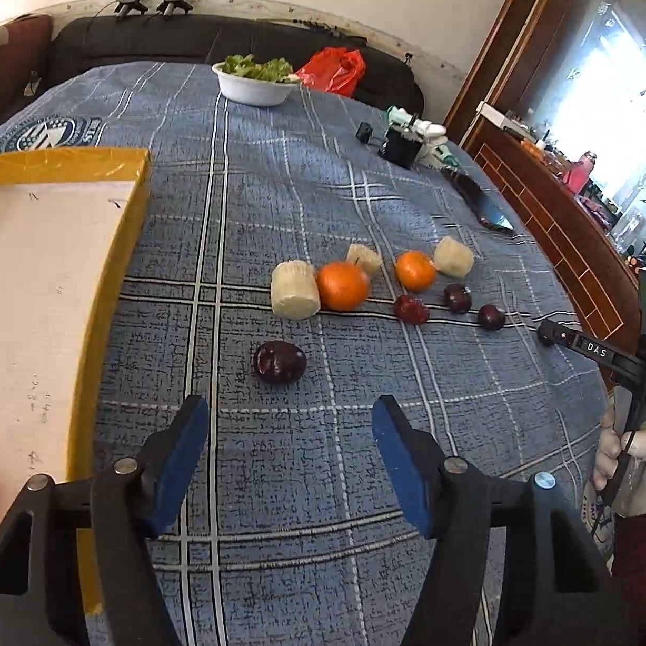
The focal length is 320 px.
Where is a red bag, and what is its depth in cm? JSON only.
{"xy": [335, 70], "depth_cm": 84.5}
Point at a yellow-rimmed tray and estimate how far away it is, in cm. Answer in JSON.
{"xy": [119, 236], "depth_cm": 16.6}
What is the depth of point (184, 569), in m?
0.110
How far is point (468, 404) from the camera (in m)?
0.214
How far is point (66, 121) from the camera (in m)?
0.289
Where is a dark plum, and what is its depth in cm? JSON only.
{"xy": [279, 360], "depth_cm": 17.3}
